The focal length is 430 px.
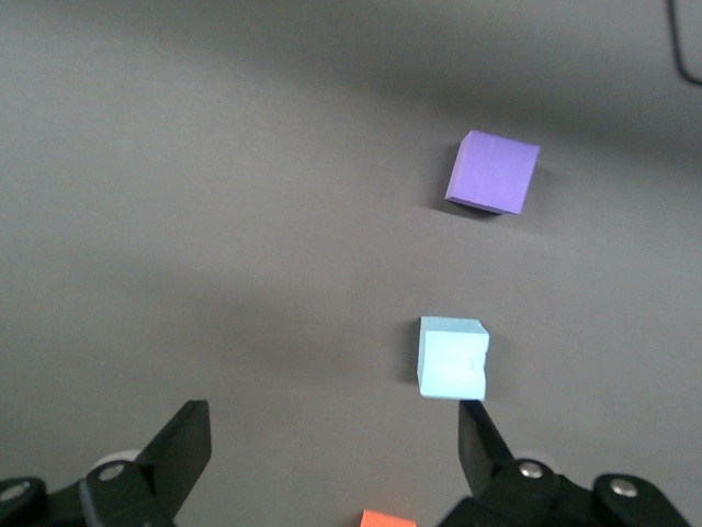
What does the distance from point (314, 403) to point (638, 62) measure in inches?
18.77

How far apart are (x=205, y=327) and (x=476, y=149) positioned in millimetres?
338

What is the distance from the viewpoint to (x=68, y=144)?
0.470m

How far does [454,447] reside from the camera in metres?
0.458

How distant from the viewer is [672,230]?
417 mm

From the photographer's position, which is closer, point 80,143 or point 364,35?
point 364,35

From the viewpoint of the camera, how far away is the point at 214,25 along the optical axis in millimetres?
442

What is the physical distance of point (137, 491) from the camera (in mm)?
100

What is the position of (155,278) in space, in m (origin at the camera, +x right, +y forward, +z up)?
(-0.223, 0.474, -0.015)

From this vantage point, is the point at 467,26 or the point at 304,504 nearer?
the point at 467,26

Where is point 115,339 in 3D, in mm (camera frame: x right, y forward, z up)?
(-274, 485, -86)

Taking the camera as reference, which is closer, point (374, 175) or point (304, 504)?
point (374, 175)

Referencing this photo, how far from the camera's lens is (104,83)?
0.460 m

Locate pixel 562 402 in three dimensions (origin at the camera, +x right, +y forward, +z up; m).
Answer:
(0.219, 0.443, -0.144)

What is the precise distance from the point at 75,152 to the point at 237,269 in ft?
0.743

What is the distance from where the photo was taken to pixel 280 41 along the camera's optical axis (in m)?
0.437

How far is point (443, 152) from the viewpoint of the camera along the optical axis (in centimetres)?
43.1

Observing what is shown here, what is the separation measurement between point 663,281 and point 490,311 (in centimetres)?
17.2

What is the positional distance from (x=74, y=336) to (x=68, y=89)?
279 mm

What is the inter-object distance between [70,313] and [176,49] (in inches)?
12.59

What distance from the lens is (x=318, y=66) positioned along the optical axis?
435 millimetres
